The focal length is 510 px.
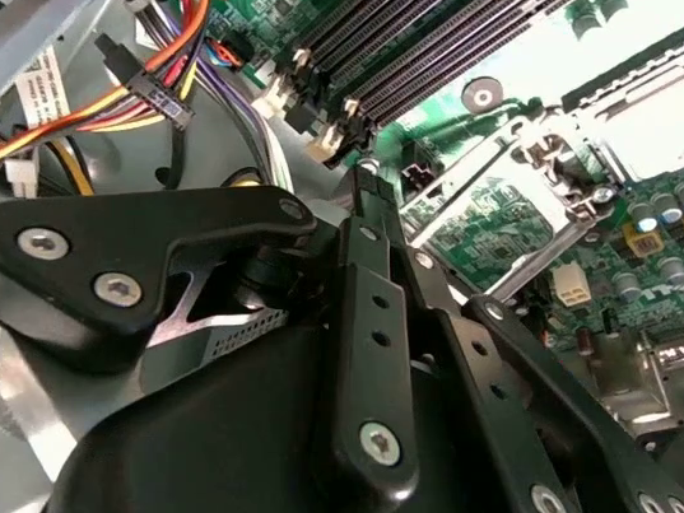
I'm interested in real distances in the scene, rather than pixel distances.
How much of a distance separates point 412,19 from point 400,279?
0.216ft

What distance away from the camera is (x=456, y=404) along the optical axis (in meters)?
0.087

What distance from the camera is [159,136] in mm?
185

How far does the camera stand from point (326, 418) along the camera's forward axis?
0.220 feet

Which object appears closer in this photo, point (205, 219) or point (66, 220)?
point (66, 220)

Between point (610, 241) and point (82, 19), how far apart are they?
0.634 ft

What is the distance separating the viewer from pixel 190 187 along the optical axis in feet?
0.661

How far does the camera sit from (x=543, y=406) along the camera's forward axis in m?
0.108

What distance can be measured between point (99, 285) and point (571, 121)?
0.136m

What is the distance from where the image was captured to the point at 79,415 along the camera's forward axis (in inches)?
2.56

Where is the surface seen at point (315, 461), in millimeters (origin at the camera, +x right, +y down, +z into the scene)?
(-3, 26, 65)

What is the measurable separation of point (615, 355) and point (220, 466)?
0.212m

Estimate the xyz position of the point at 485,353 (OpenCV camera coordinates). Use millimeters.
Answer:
(28, 19, 98)

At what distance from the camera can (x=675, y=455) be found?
0.600 ft

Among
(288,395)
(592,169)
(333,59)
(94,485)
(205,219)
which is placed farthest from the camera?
(592,169)

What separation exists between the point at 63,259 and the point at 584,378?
9.00 inches

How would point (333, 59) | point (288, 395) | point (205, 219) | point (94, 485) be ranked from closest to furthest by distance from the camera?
point (94, 485) → point (288, 395) → point (205, 219) → point (333, 59)

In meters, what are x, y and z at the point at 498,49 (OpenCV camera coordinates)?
(0.041, -0.054, 0.131)

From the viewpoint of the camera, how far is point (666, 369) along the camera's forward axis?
9.10 inches

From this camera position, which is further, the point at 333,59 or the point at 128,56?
the point at 333,59

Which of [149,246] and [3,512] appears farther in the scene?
[3,512]

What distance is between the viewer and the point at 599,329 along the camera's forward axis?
23.1 cm

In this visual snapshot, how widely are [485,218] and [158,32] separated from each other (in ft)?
0.406
